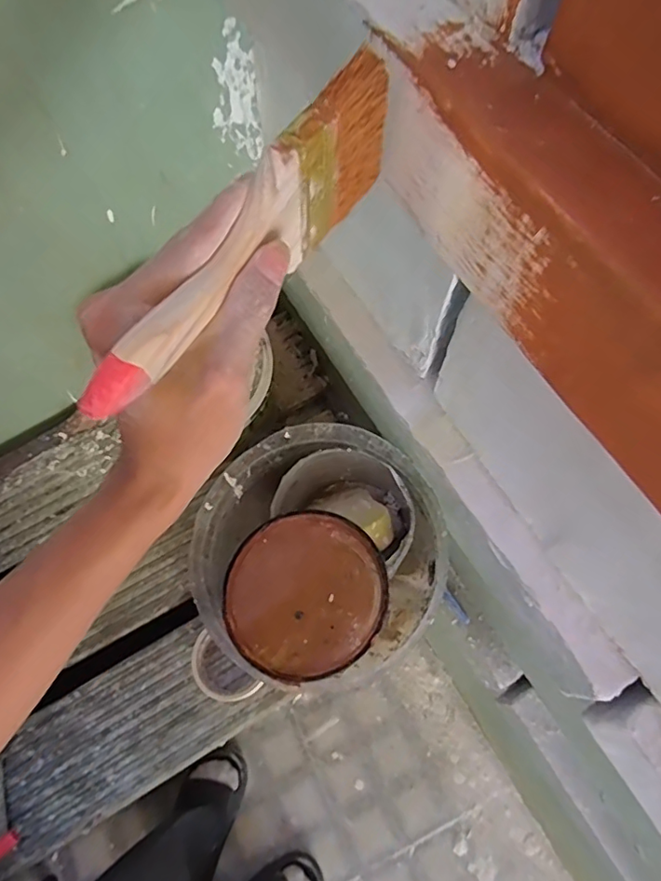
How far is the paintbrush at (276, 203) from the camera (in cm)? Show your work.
Edge pixels: (387, 80), (80, 413)
Real size across the line of sight ≈ 19.5 cm
Apparent size = √((387 - 80)² + (413 - 80)²) = 453 px
Focal length ≈ 530 px
Distance = focal length × real size / apparent size = 530 × 19.5 / 453 = 22.8 cm
